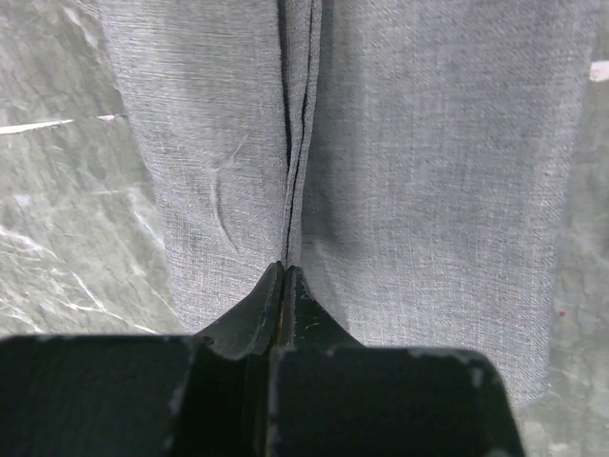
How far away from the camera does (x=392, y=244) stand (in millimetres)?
155

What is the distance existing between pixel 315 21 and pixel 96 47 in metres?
0.098

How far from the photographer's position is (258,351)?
69 millimetres

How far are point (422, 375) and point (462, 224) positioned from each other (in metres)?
0.124

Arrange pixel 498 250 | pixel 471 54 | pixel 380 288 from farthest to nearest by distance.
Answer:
pixel 380 288, pixel 498 250, pixel 471 54

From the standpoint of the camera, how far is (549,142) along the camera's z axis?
12.3cm

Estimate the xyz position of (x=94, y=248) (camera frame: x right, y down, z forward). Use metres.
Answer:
(-0.116, 0.010, 0.206)

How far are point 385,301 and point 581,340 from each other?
86 mm

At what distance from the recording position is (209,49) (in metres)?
0.135

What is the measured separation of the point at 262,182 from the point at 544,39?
0.106 m

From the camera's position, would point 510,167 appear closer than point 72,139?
Yes

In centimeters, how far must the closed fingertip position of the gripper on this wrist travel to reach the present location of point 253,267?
2.5

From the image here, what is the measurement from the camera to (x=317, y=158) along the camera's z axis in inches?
5.84

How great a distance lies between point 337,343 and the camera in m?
0.076

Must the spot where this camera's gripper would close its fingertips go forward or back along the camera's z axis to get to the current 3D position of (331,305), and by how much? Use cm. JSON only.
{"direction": "forward", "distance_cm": 2.4}

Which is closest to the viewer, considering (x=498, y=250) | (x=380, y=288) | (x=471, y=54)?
(x=471, y=54)

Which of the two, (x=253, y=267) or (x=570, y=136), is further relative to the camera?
(x=253, y=267)

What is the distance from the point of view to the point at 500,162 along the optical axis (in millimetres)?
131

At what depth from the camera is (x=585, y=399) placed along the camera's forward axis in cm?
17.2

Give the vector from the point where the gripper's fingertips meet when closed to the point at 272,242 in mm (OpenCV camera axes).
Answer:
(-7, -13, 11)

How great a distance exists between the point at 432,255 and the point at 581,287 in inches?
2.47

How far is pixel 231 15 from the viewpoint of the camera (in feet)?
0.424

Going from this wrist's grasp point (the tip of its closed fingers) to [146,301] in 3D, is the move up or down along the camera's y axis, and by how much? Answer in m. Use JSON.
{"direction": "down", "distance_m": 0.023}

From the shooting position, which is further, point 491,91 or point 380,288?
point 380,288

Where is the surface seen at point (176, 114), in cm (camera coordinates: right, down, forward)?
(-5.0, -4.6, 14.7)

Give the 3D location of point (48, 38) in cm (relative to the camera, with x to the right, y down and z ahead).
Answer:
(-11.1, -8.4, 16.1)
